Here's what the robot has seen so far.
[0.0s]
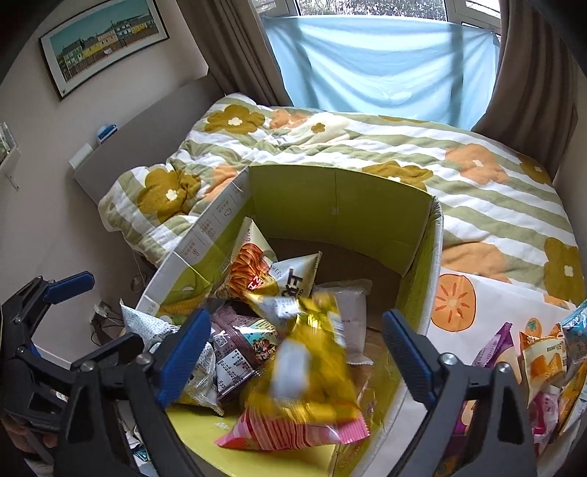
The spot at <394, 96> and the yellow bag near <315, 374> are 1396 millimetres apart.
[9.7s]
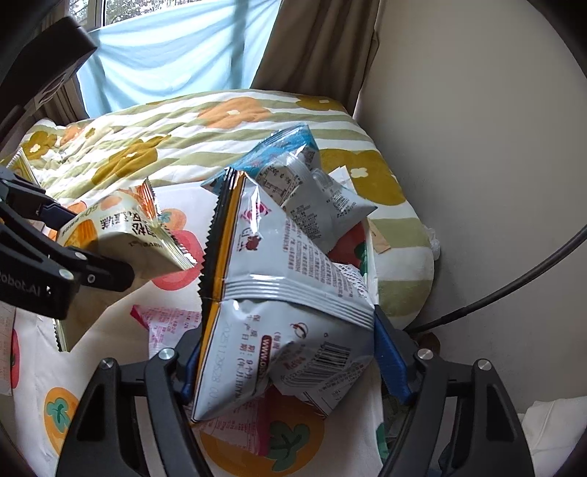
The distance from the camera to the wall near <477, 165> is 407 millimetres.
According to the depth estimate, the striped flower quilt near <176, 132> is 619 millimetres from the camera.
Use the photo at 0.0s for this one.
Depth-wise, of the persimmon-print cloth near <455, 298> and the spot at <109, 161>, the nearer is the persimmon-print cloth near <455, 298>.
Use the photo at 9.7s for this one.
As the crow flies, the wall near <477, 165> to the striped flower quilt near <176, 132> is 920 millimetres.
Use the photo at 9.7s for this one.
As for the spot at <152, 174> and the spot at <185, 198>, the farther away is the spot at <152, 174>.
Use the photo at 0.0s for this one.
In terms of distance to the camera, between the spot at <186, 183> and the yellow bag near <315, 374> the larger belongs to the spot at <186, 183>.
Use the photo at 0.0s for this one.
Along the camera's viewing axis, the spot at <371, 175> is 230 millimetres out.
